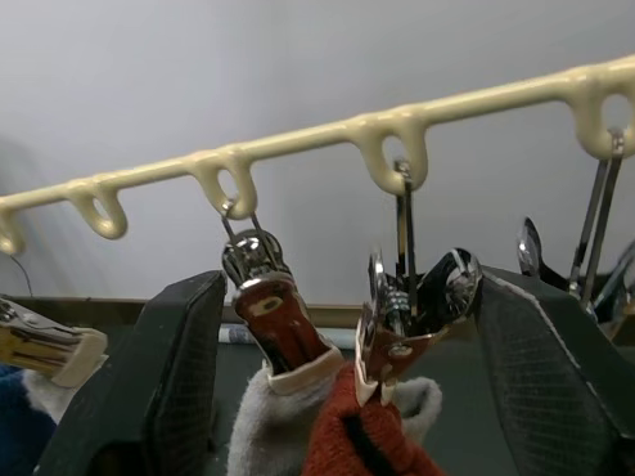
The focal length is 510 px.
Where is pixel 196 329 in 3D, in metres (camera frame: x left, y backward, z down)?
(0.020, -0.082, 0.015)

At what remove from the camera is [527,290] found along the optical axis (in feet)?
0.28

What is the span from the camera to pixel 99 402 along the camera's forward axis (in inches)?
2.54

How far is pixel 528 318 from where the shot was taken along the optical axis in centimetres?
8.2

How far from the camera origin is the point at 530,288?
0.09m

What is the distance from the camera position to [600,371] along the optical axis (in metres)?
0.07

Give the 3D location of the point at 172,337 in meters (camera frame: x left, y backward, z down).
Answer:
(0.022, -0.075, 0.015)

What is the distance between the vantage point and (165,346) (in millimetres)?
73

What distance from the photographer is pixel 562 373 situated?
0.07 m

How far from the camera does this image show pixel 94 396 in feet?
0.22

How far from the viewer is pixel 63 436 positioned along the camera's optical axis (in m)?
0.06

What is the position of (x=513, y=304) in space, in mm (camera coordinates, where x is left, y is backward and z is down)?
(-34, -87, 11)

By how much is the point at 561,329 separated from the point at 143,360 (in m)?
0.06
